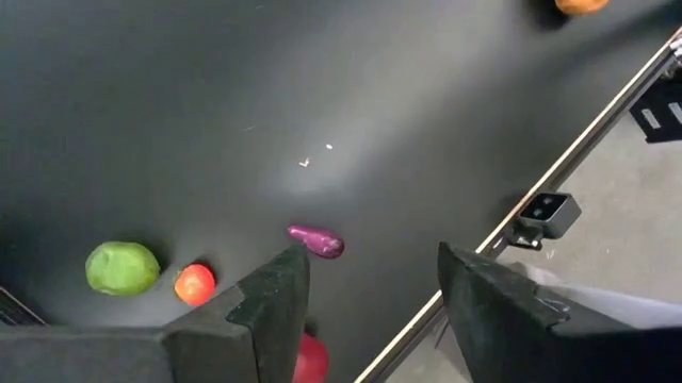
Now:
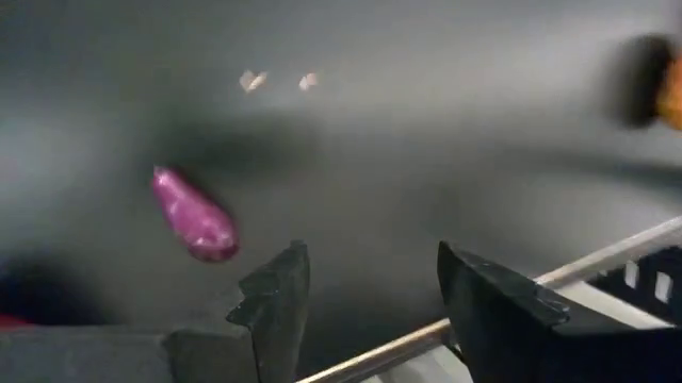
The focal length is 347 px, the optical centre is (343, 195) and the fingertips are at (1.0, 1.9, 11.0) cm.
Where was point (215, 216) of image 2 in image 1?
[326, 234]
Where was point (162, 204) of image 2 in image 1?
[299, 241]
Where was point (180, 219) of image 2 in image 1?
[310, 243]
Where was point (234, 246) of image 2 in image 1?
[342, 244]
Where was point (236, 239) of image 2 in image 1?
[341, 241]
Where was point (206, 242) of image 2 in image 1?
[327, 248]
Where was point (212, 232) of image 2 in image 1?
[327, 242]
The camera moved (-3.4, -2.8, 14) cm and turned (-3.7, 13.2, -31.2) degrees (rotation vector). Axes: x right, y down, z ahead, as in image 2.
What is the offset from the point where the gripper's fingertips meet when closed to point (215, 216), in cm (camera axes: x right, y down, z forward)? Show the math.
In image 1: (326, 234)
Lens distortion: small
Corrected for the turn = (326, 234) rotated by (3.7, -13.2, 31.2) degrees = (235, 177)
Shift in y = 177 − 216 = -39 px
Pixels from centre = 177 − 195 = -18 px
Depth = (focal length × move down − pixels from centre × move ahead) / shift = (347 × (-2.8) − (-18) × 14) / (-39) = (-971.6 − (-252)) / (-39) = -719.6 / (-39) = 18.5 cm
Right of the camera = (x − centre x) × depth / focal length = (215 − 343) × 18.5 / 347 = -6.8 cm
Down from the camera = (y − centre y) × depth / focal length = (216 − 195) × 18.5 / 347 = 1.1 cm
Offset = (right, down, depth) − fingertips = (-6.8, 1.1, 18.5) − (1.0, 1.9, 11.0) = (-7.8, -0.8, 7.5) cm
If I closed now, would that point be between the fingertips? no
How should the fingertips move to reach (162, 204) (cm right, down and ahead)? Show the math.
In image 1: (299, 241)
Lens distortion: small
Corrected for the turn = (299, 241) rotated by (3.7, -13.2, 31.2) degrees = (205, 168)
Shift in x = 205 − 162 = 43 px
Pixels from centre = 205 − 343 = -138 px
Depth = (focal length × move right − pixels from centre × move ahead) / shift = (347 × (-3.4) − (-138) × 14) / 43 = (-1179.8 − (-1932)) / 43 = 752.2 / 43 = 17.5 cm
Right of the camera = (x − centre x) × depth / focal length = (162 − 343) × 17.5 / 347 = -9.1 cm
Down from the camera = (y − centre y) × depth / focal length = (204 − 195) × 17.5 / 347 = 0.5 cm
Offset = (right, down, depth) − fingertips = (-9.1, 0.5, 17.5) − (1.0, 1.9, 11.0) = (-10.1, -1.4, 6.5) cm
If I closed now, would that point be between the fingertips? no
